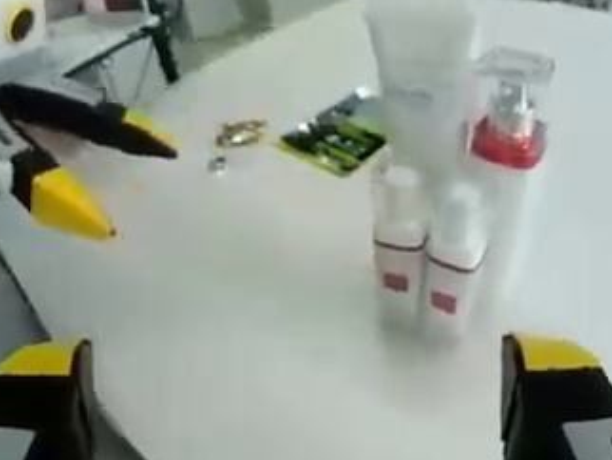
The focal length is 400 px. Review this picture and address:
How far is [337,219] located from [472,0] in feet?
2.847

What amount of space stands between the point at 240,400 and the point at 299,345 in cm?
5.6

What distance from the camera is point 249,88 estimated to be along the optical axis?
620 mm

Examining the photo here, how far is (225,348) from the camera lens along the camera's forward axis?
10.94 inches

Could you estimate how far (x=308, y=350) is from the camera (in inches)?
10.53

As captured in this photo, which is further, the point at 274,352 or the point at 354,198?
the point at 354,198

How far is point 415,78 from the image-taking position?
0.198 metres

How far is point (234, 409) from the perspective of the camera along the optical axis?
0.792 feet

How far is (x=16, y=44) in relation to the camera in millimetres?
182

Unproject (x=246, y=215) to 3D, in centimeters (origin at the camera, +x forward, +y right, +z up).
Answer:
(38.2, -5.7, 1.3)

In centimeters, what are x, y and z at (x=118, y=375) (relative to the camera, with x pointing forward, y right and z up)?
(26.8, -13.8, -11.4)

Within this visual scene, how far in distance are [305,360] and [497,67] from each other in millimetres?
211

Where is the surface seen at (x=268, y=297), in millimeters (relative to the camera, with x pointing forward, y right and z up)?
(307, -28, -52)

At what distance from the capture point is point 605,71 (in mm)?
482

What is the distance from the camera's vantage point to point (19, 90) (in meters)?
0.209

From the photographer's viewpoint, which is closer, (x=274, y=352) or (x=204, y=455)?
(x=204, y=455)

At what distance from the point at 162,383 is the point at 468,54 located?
11.09 inches

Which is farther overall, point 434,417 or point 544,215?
point 544,215

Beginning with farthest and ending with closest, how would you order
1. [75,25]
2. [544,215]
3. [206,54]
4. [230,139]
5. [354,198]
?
[206,54] > [75,25] > [230,139] > [354,198] > [544,215]

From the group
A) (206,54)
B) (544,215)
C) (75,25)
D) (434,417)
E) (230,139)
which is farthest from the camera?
(206,54)

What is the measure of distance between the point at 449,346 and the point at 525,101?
160 millimetres

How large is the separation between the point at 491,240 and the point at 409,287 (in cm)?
5.5

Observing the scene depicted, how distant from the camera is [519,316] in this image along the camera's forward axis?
0.821 feet
